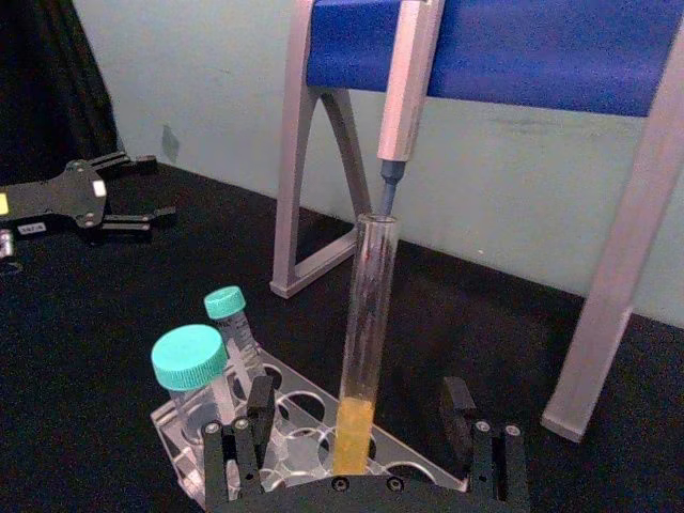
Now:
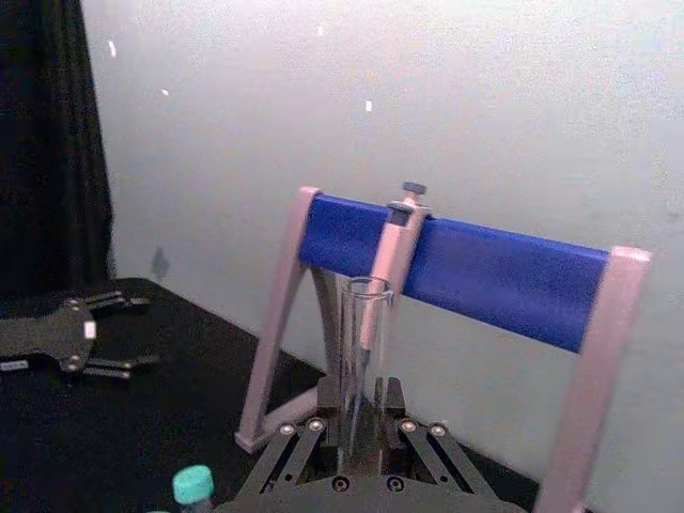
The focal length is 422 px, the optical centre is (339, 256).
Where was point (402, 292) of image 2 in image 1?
[425, 93]
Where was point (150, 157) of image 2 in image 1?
[130, 20]
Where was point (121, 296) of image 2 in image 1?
[125, 155]
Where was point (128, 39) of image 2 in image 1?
out of view
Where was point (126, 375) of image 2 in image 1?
[146, 227]
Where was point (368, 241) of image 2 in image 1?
[382, 40]
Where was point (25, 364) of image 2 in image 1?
[42, 227]
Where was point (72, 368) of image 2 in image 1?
[89, 224]
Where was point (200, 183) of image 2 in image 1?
[190, 38]
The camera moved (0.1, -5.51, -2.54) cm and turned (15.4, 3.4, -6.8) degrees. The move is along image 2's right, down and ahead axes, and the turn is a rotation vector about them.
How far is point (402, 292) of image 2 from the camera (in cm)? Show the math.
In image 1: (425, 93)
Lens distortion: small
With the camera's turn undone = (425, 93) rotated by (-15.4, -3.4, 6.8) degrees = (406, 223)
Disparity in y = 223 - 292 = -69 px
Pixels from centre = 223 - 256 = -33 px
Depth = (focal length * move down - pixels from centre * move ahead) / disparity = (422 * (-5.51) - (-33) * (-2.54)) / (-69) = (-2325.22 - 83.82) / (-69) = -2409.04 / (-69) = 34.9 cm
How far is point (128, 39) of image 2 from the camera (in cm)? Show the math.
In image 1: out of view, so can't triangulate
Depth ≈ 76.4 cm
